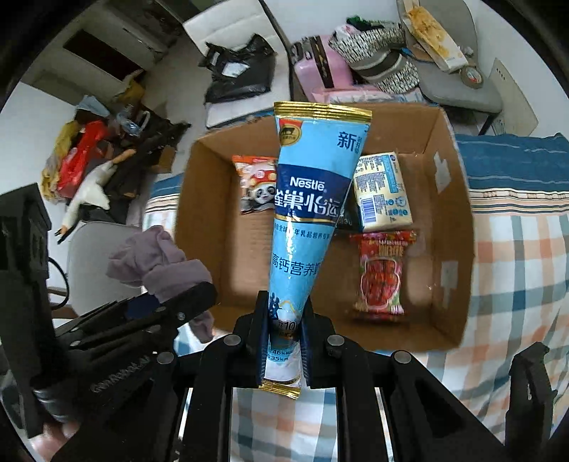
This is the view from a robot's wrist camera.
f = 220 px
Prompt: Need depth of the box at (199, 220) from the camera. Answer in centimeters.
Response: I'd estimate 26.1 cm.

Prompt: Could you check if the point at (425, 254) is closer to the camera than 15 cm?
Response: No.

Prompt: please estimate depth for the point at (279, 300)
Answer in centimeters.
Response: It's roughly 9.3 cm from the lens.

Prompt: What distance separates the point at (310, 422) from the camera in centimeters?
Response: Estimated at 24.3 cm.

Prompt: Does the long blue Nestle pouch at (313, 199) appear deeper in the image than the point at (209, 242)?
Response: No.

